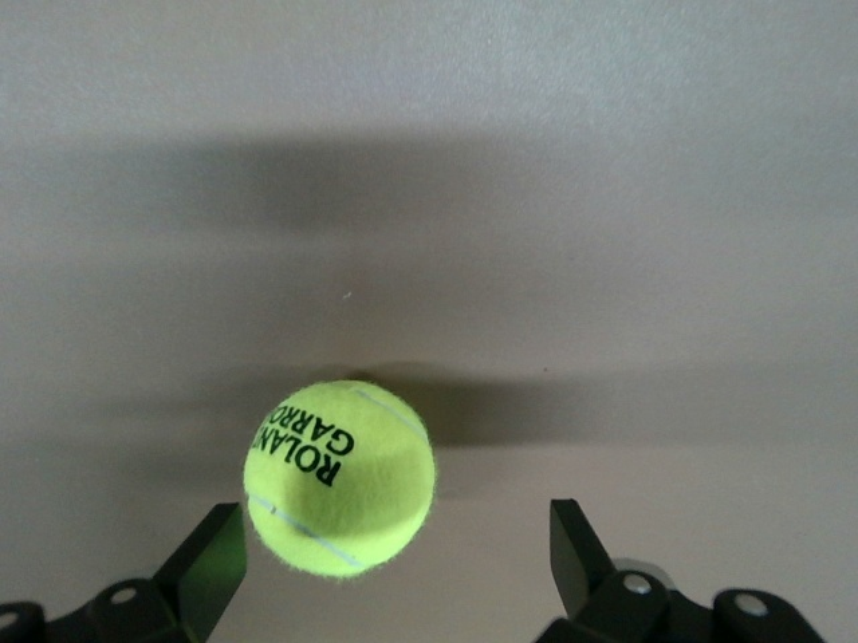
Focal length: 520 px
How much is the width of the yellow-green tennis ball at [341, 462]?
0.065 m
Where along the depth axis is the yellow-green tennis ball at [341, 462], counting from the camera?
0.162 m
